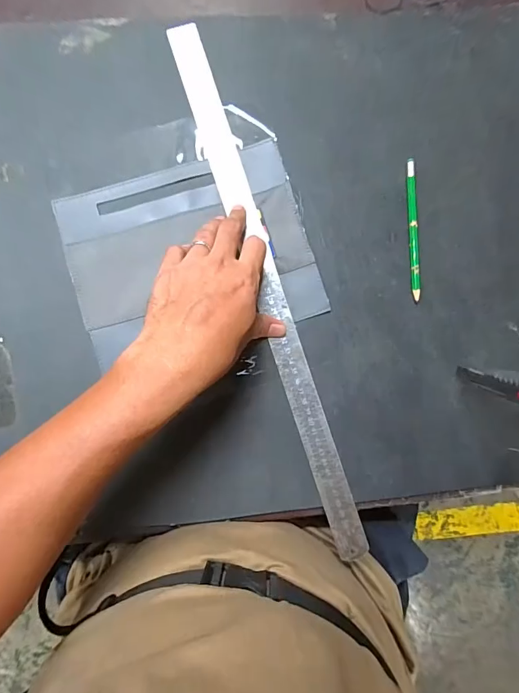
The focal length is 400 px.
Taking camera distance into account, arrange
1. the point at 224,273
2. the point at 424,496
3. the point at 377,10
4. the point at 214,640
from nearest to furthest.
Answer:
the point at 214,640 → the point at 224,273 → the point at 424,496 → the point at 377,10

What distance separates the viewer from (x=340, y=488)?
1.217 feet

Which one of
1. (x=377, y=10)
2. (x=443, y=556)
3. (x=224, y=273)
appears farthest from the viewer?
(x=443, y=556)

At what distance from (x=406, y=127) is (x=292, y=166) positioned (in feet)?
0.41

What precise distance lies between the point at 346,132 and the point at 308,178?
64 mm

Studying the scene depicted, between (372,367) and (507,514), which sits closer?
(372,367)

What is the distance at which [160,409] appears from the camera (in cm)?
26.4

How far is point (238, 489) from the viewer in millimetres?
372

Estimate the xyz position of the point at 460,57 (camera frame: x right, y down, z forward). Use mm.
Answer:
(203, -291, 409)

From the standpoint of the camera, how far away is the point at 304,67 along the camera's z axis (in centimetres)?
39.9

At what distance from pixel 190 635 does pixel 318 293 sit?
0.932 feet

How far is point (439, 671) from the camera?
112.5 cm

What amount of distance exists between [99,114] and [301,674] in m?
0.47

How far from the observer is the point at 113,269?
372 mm

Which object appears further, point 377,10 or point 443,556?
point 443,556

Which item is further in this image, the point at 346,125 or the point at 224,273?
the point at 346,125

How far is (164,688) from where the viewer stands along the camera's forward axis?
0.716ft

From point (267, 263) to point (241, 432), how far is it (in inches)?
6.34

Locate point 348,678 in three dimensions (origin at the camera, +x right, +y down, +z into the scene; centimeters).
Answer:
(5.5, 20.5, 24.5)

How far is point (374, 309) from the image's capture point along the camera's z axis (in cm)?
38.6

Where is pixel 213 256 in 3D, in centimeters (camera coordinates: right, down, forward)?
(-3.6, -7.0, 31.5)

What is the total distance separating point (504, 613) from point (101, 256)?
1422mm

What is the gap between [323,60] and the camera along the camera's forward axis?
15.79 inches
